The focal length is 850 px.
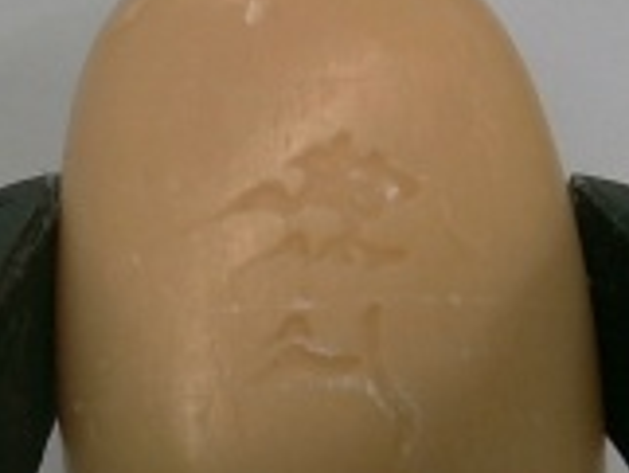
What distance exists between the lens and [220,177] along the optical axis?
0.081m

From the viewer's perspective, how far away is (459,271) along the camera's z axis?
82 mm

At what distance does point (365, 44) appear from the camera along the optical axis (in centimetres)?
8.6

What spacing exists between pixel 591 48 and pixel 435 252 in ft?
0.370

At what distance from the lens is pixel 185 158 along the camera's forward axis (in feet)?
0.270

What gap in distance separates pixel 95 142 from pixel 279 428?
0.035 meters

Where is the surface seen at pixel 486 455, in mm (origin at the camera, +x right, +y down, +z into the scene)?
(15, 20, 80)

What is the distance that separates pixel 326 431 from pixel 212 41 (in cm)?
4.0

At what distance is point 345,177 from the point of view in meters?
0.082

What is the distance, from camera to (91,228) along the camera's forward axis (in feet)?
0.275

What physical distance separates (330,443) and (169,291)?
2.0 cm

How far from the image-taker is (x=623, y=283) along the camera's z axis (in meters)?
0.089

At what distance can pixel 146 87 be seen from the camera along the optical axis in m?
0.086

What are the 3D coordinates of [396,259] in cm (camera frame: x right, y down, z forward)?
(0.7, 0.2, 8.1)

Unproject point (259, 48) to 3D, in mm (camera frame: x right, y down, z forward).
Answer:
(-6, -19, 85)

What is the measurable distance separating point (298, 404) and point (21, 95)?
0.109m

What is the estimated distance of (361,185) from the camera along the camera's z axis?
82mm
